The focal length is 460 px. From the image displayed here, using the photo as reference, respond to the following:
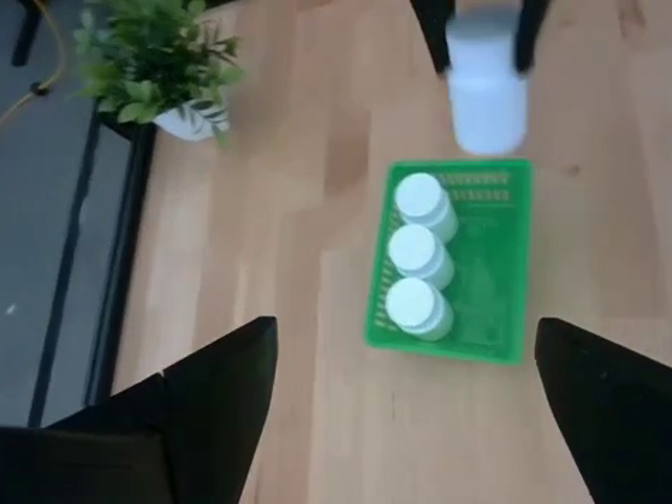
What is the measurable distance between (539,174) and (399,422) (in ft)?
0.794

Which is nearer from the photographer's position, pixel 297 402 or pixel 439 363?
pixel 439 363

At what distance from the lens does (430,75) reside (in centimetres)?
46.5

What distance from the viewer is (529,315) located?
14.15 inches

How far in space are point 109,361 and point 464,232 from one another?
403 millimetres

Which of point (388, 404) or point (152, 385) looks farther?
point (388, 404)

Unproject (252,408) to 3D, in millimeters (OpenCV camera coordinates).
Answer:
(-17, 31, 91)

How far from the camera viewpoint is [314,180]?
482 millimetres

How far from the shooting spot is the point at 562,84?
40.6 centimetres

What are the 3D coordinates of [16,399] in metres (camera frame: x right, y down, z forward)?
(-1.312, 0.607, 1.890)

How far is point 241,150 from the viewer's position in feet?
1.760

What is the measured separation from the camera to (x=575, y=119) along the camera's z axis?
0.392 m

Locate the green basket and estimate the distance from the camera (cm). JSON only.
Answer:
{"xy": [504, 266], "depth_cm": 37.7}

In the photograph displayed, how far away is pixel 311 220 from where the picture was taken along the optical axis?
46.9 cm

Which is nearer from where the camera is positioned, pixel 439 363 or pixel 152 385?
pixel 152 385

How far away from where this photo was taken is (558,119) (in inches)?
15.64

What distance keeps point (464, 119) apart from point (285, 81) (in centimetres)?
34.4

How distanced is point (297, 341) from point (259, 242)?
0.117m
